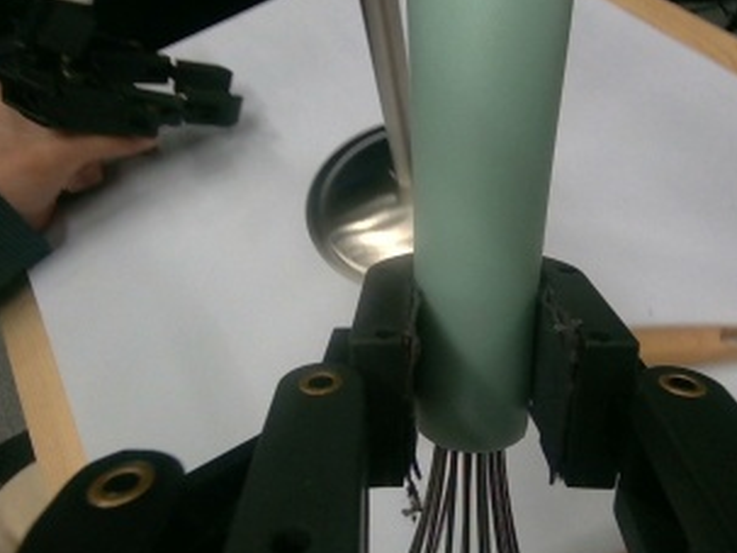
Need the farther of the point at column 302, row 288 and the green handle near column 487, row 169 from the camera. Reply in plain English.
=> Looks like the point at column 302, row 288.
Let me check the distance from the point at column 127, row 191 to the green handle near column 487, row 169. Reply in plain English.
=> 386mm
Depth of the point at column 20, row 366 from the viewer? Reply in plain English.
=> Roughly 357mm from the viewpoint.
